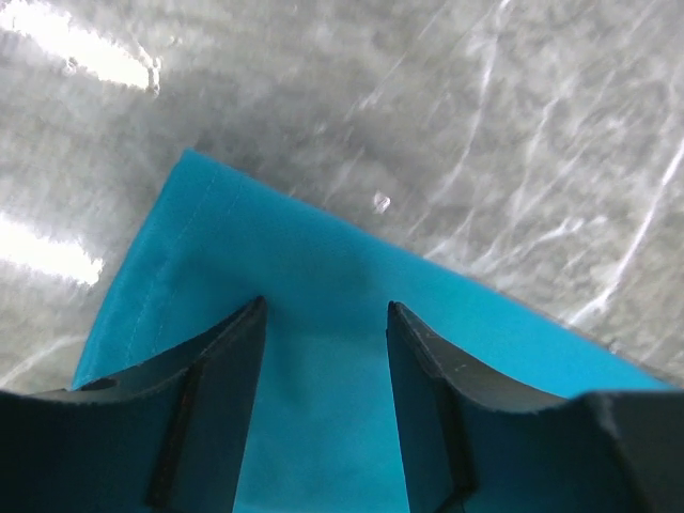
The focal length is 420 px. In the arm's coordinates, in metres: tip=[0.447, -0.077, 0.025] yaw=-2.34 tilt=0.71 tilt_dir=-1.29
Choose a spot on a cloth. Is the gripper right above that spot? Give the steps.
Cloth: at (221, 241)
Spot straight below the gripper: (316, 301)
Gap right in the picture ≈ -0.033 m
Gap up in the picture ≈ 0.025 m
Picture right, in the arm's axes = (cos(yaw), sin(yaw)) = (cos(-2.34), sin(-2.34)) = (-0.696, -0.718)
Picture up, in the arm's axes = (-sin(yaw), cos(yaw)) = (0.718, -0.696)
Move = gap right × picture right + gap up × picture up = -0.033 × (-0.696, -0.718) + 0.025 × (0.718, -0.696) = (0.041, 0.006) m
New position = tip + move = (0.447, -0.077) + (0.041, 0.006) = (0.488, -0.071) m
Length of the move = √(0.041² + 0.006²) = 0.041 m
Lined up (within 0.02 m)? 0.041 ≥ 0.02, so no
